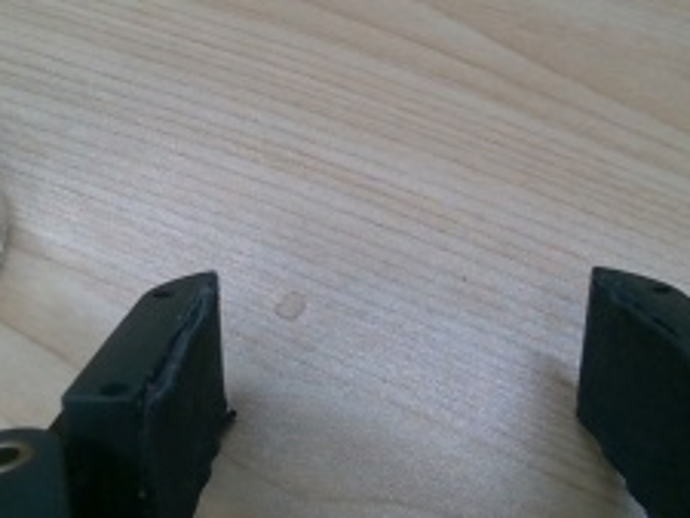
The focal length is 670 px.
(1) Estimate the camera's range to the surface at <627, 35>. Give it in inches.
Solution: 6
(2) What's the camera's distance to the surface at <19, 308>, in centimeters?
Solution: 12
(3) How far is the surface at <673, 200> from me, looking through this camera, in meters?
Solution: 0.13
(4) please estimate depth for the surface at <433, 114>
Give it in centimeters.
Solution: 14
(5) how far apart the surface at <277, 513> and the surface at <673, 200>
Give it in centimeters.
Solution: 9
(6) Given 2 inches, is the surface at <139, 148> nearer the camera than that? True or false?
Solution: false
